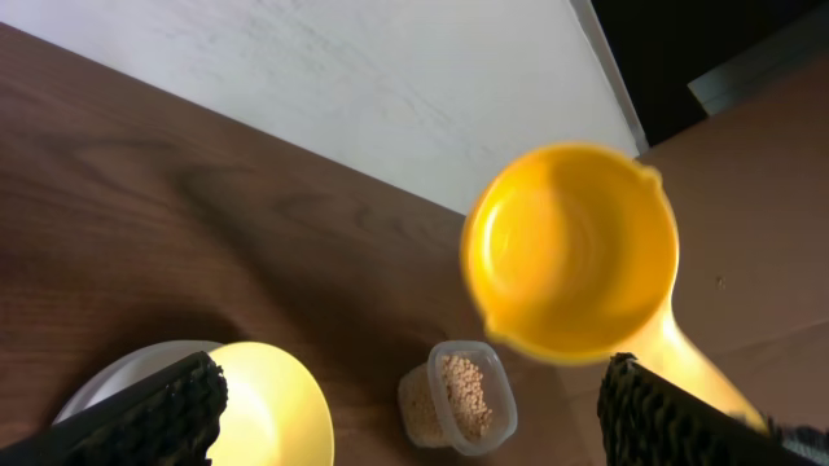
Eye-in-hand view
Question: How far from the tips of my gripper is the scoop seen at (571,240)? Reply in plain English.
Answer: roughly 71 millimeters

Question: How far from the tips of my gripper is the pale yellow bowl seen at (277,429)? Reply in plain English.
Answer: roughly 238 millimeters

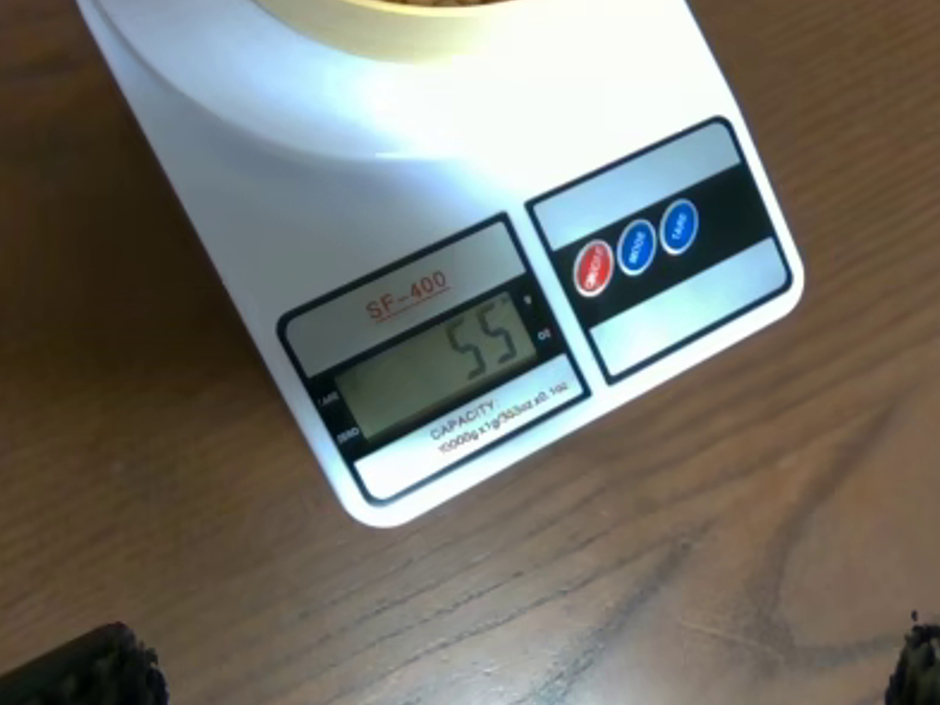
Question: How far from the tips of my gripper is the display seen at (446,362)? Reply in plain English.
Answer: roughly 122 millimeters

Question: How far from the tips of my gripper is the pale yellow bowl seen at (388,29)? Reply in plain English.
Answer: roughly 127 millimeters

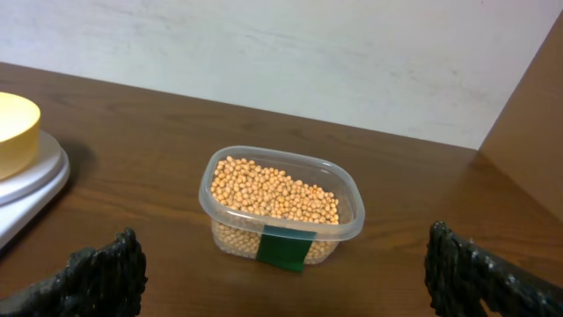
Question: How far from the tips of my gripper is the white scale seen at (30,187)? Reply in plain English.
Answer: roughly 288 millimeters

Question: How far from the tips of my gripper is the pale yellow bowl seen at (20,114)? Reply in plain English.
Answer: roughly 328 millimeters

